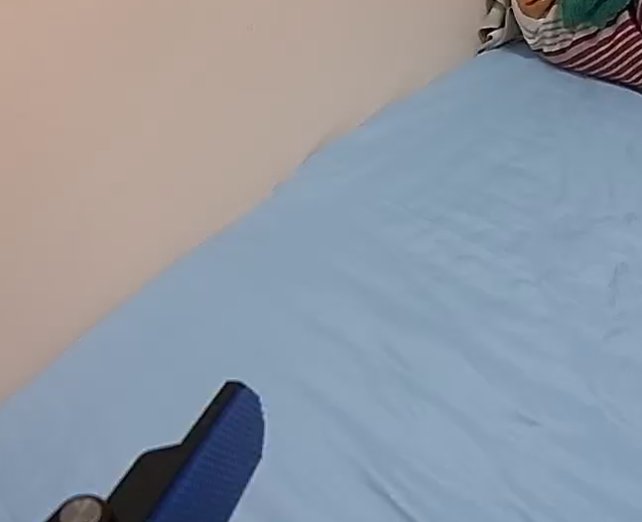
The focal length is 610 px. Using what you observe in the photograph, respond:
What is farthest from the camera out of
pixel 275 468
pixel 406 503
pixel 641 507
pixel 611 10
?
pixel 611 10

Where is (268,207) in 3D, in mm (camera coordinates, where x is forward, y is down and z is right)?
(791, -68, -69)

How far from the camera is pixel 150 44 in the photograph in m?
0.64

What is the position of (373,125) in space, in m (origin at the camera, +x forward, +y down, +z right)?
(0.887, -0.200, 0.075)

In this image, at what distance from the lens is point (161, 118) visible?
2.256 feet

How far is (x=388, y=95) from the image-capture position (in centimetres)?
92.7

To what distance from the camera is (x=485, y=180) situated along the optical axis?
73.3 centimetres

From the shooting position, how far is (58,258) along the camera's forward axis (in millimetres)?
658

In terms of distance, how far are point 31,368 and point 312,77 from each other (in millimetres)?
528

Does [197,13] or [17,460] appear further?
[197,13]

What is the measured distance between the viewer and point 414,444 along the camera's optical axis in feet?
1.61

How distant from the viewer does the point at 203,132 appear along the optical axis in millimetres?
735

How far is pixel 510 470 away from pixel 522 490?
2.0 cm

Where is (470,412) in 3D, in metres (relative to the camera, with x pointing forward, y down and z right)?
(0.498, 0.130, 0.123)

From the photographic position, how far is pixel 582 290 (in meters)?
0.56

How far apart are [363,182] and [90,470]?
1.584 feet

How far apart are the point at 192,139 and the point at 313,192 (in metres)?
0.17

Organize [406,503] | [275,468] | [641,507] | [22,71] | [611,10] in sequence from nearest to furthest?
1. [641,507]
2. [406,503]
3. [275,468]
4. [22,71]
5. [611,10]

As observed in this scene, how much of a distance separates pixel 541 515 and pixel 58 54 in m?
0.62

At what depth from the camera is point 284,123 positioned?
32.12 inches

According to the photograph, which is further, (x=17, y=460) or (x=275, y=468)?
(x=17, y=460)

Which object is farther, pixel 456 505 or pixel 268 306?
pixel 268 306

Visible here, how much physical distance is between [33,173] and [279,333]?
0.32 metres
